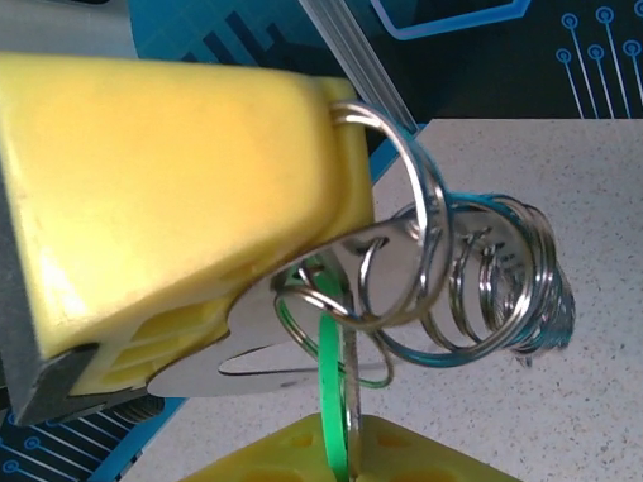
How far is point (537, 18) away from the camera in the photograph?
1.752ft

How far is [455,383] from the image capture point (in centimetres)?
44.1

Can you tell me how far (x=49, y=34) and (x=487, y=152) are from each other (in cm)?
60.9

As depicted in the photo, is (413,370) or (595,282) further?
(413,370)

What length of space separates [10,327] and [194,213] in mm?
35

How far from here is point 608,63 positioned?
20.17 inches

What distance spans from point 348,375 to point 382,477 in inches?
0.62

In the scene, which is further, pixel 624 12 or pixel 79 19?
pixel 624 12

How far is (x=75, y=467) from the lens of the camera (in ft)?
2.23

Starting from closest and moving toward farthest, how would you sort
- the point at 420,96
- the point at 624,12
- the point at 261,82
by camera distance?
the point at 261,82
the point at 624,12
the point at 420,96

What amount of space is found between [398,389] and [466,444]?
0.308 feet

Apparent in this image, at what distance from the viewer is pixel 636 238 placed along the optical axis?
1.423ft

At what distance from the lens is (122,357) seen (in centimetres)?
6.6

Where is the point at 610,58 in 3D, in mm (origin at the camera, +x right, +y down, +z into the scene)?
(300, -189, 506)

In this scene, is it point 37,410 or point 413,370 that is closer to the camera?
point 37,410

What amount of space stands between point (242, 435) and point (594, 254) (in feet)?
1.36

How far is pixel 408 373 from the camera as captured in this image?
479 mm

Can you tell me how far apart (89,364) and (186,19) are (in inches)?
26.86

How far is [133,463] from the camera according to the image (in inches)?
26.21

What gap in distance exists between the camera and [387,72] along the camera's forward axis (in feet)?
2.60

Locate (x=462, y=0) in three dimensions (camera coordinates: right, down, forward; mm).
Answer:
(167, -283, 586)

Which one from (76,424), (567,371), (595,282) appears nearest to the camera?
(567,371)

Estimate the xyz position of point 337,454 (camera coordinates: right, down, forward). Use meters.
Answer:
(0.002, 0.032, 0.072)
